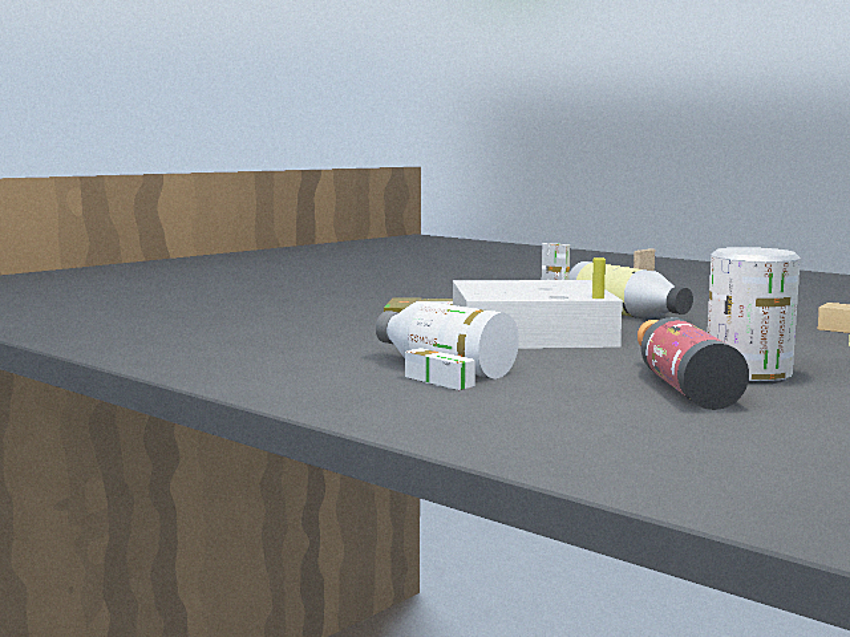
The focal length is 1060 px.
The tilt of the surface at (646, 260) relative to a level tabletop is 90°.
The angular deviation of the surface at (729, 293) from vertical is 0°.
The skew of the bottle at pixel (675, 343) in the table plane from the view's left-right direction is 85°.
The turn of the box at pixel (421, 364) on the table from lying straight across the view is 46°.
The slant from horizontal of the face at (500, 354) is 90°.
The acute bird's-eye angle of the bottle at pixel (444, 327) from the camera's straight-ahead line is 49°.
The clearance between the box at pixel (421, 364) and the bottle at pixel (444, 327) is 0.5 cm.
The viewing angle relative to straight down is 80°.
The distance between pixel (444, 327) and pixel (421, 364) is 4.0 cm.
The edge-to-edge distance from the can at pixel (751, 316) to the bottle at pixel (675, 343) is 0.8 cm.
